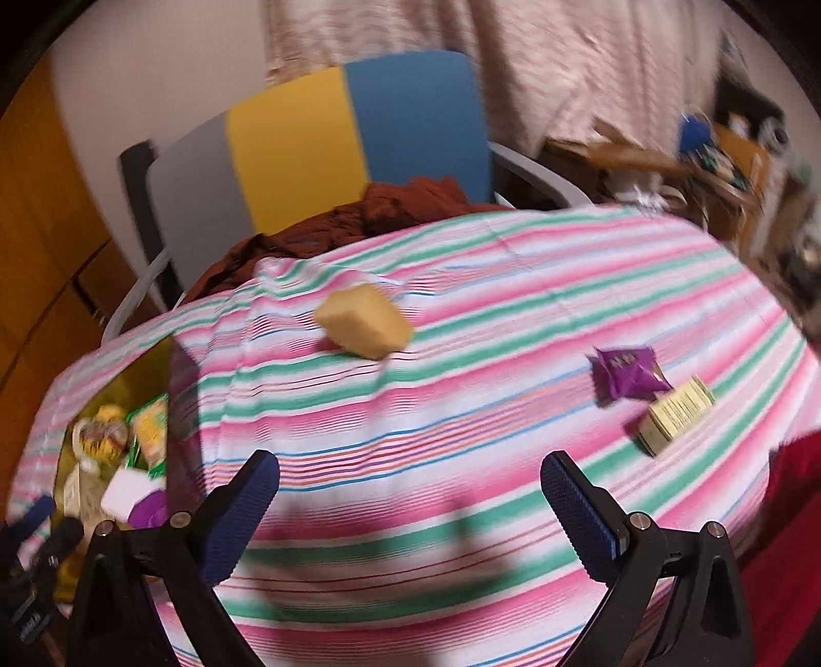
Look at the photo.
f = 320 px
Q: To pick up the spongy yellow block, how wide is it across? Answer in cm. Tell me briefly.
A: About 7.2 cm.
Q: Tell me how far into the scene the purple packet located at <634, 373> sits, measured from the camera. Answer in cm. Tell me briefly.
A: About 19.9 cm.
